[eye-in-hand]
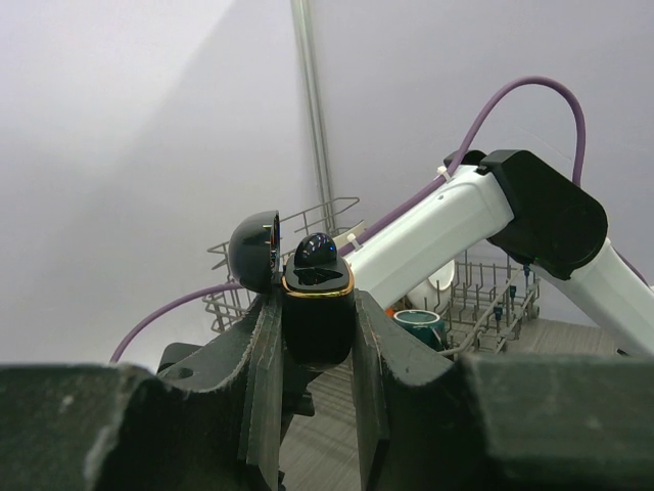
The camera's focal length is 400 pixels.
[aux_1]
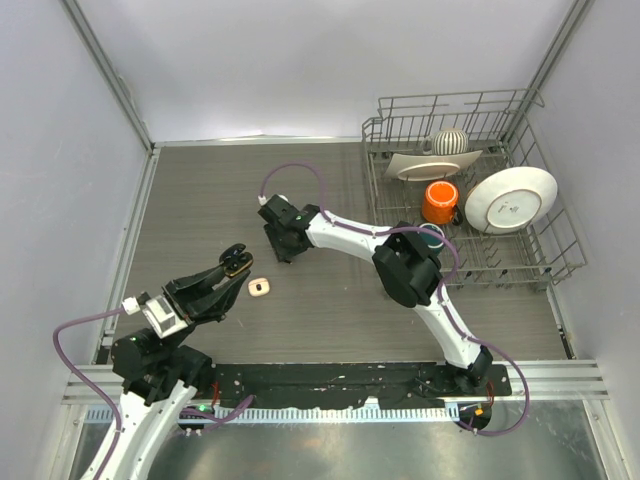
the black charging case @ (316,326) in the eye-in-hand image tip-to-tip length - 2 in.
